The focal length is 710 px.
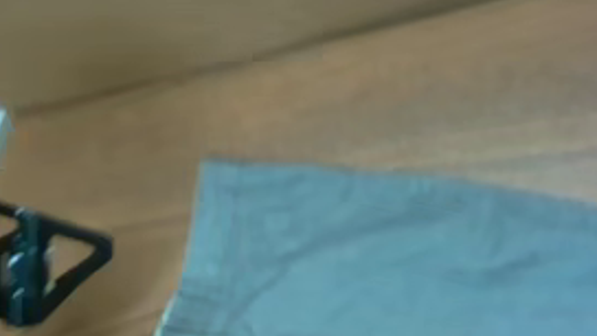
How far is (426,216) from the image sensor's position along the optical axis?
1.960 feet

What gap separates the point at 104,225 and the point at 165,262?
0.086 m

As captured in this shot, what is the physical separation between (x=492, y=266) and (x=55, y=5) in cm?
42.7

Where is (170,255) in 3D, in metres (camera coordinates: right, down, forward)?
(-0.119, 0.081, 0.645)

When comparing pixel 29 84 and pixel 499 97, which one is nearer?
pixel 499 97

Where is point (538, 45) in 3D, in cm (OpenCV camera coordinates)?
(19.9, -10.4, 64.6)

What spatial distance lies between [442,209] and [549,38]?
7.09 inches

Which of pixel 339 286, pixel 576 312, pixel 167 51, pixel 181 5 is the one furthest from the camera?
pixel 167 51

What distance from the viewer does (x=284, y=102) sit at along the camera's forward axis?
692mm

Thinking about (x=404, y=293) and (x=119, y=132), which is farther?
(x=119, y=132)

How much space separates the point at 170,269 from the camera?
0.638 m

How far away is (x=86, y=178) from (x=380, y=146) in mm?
299

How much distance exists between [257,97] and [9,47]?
250mm

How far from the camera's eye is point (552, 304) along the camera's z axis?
54.1 cm

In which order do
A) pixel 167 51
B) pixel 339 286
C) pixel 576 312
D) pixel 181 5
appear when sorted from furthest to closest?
pixel 167 51
pixel 181 5
pixel 339 286
pixel 576 312

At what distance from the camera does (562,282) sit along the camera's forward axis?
1.791 feet

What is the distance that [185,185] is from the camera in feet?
2.226

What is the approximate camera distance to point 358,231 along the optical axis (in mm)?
607

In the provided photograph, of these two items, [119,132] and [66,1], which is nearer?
[66,1]

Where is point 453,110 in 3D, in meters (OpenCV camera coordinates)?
(0.128, -0.049, 0.638)

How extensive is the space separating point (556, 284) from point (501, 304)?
0.040m

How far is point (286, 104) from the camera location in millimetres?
690

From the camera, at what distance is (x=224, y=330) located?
1.947ft
